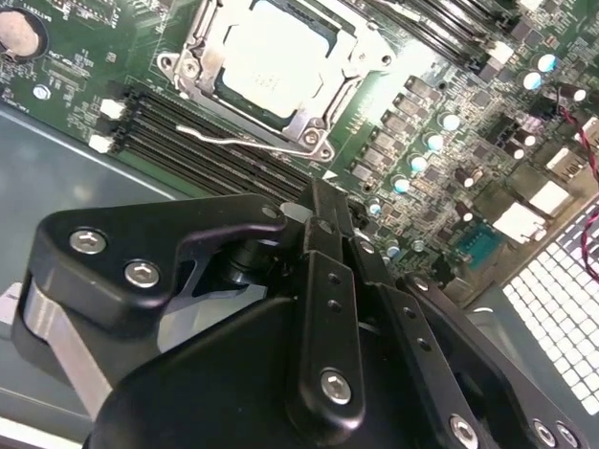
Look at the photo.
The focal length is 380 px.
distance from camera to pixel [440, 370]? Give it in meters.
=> 0.079 m
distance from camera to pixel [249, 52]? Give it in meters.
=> 0.180 m
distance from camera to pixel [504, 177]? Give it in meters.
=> 0.218 m
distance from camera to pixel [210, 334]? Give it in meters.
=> 0.071 m
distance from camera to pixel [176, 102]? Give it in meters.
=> 0.200 m
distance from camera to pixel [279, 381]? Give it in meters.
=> 0.067 m
